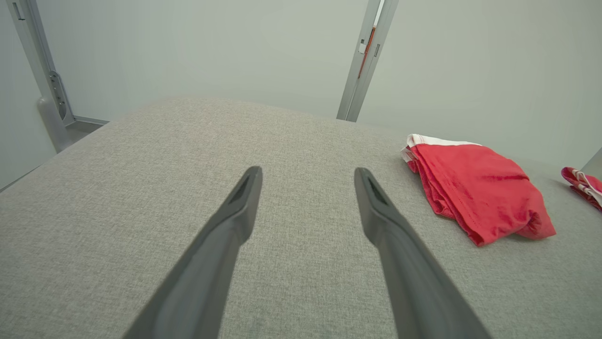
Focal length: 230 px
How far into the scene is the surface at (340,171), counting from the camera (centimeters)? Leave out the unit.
30.6
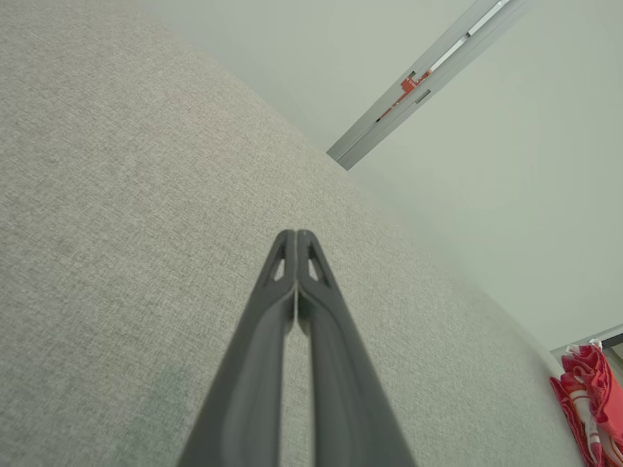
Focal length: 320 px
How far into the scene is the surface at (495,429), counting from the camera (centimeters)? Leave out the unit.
30.5
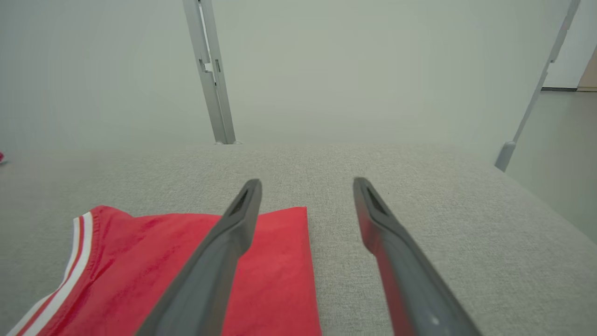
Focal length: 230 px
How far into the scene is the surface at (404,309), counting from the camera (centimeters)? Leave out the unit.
5.8
